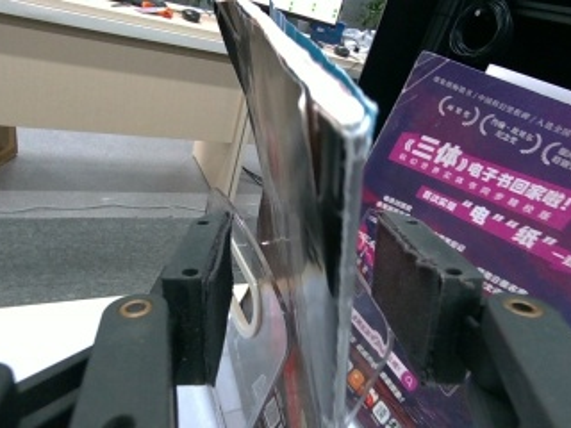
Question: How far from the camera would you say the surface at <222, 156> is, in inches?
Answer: ~70in.

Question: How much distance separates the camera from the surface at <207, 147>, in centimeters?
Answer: ~197cm.

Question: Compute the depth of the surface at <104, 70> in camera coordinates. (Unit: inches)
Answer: ~50in.

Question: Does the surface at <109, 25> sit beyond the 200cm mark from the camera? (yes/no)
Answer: No.

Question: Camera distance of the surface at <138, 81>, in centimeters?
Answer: ~133cm.

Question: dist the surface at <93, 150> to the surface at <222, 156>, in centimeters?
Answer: ~71cm.

